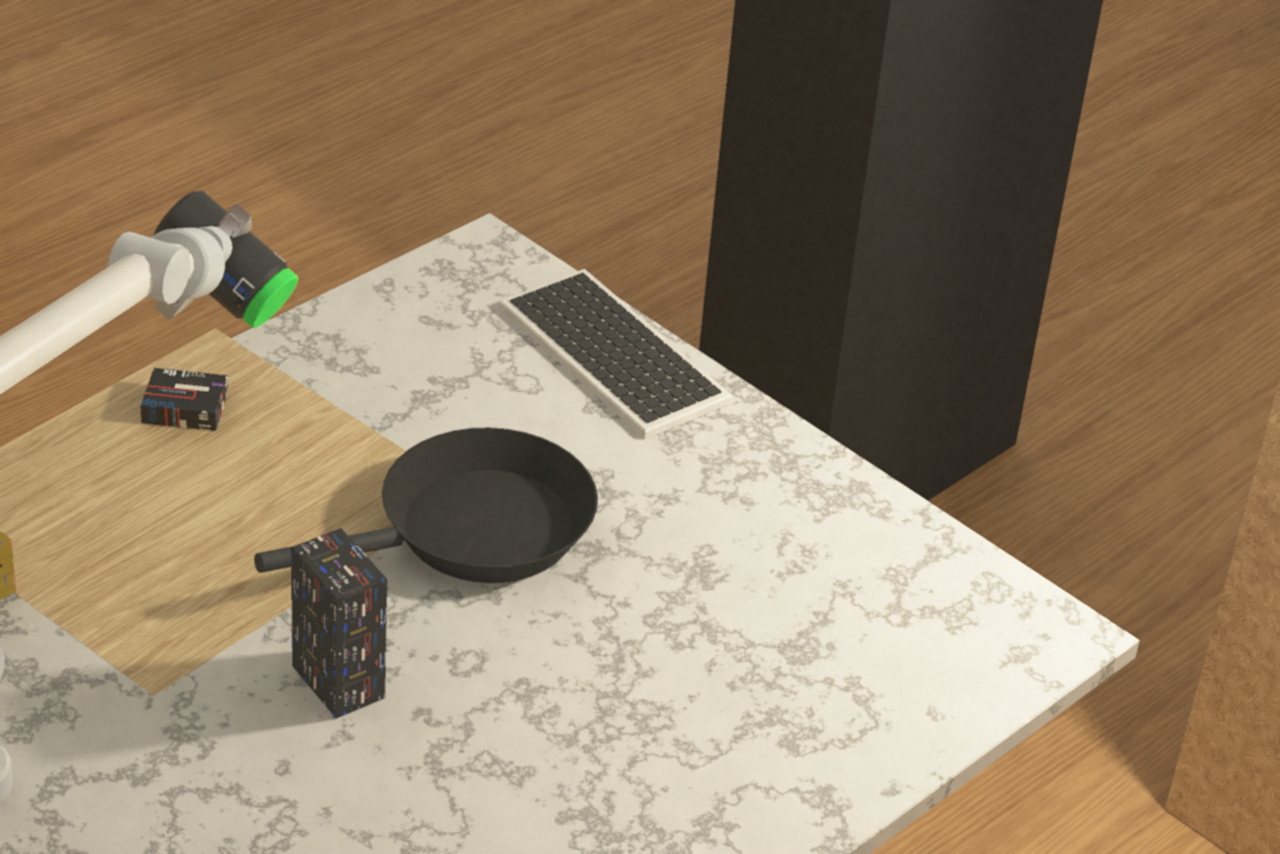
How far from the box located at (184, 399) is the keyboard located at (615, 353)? 52 cm
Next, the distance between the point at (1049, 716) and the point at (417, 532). 72 cm
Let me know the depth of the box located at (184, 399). 326 cm
